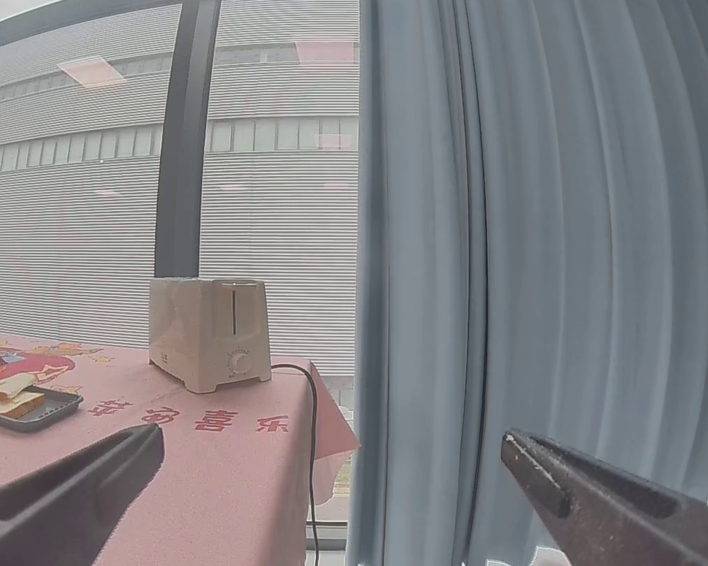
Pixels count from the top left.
Operator: How far is the spot at (208, 392) from where the picture was taken in millimetres?
Robot: 494 mm.
Operator: How far is the spot at (69, 383) from where the picture was taken in millimetres?
Robot: 455 mm.
Operator: How far is the spot at (172, 24) from where the picture was taken in millimetres?
Robot: 1025 mm.
Operator: How far is the spot at (84, 126) from where the picture was taken in millimetres?
Robot: 1035 mm.
